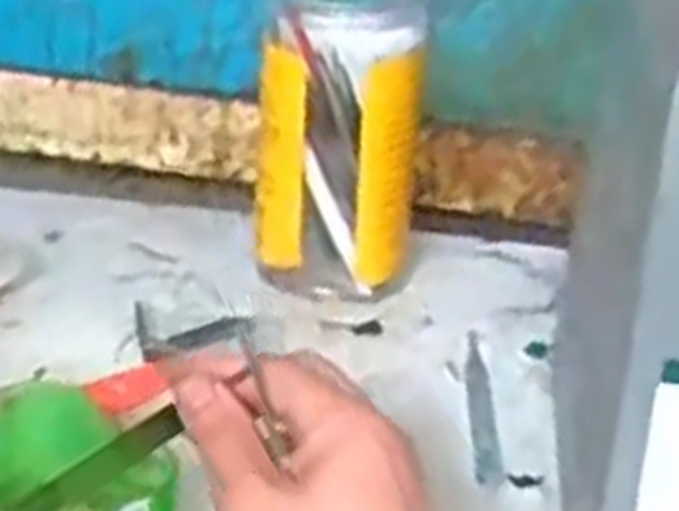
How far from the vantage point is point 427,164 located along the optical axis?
43.23 inches

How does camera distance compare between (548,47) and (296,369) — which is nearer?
(296,369)

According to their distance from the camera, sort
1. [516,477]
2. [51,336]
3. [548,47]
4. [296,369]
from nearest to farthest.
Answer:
[296,369], [516,477], [51,336], [548,47]

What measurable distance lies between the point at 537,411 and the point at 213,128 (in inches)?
18.73

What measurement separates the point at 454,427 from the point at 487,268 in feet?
0.73

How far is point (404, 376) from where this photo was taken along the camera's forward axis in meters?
0.74

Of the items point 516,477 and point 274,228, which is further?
point 274,228

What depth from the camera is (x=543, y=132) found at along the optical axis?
3.560 ft

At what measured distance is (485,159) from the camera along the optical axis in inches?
43.12

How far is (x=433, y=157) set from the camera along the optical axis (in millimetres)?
1095

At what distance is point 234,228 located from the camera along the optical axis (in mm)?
891

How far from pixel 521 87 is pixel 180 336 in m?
0.43

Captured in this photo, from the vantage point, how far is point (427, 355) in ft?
2.48

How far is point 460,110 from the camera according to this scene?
1.10 metres

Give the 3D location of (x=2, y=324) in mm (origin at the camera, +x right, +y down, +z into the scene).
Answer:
(-177, 36, 767)

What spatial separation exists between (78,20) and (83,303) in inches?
15.40

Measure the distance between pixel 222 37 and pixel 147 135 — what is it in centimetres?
9.7

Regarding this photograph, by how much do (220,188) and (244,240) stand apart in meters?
0.27

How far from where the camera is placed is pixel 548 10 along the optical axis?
105.7 cm

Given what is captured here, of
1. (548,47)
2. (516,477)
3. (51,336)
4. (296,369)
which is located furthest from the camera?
(548,47)

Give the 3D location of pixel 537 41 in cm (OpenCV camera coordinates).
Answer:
(14.0, -15.2, 106.5)

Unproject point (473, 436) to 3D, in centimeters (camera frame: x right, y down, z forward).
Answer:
(6.2, 8.3, 68.0)
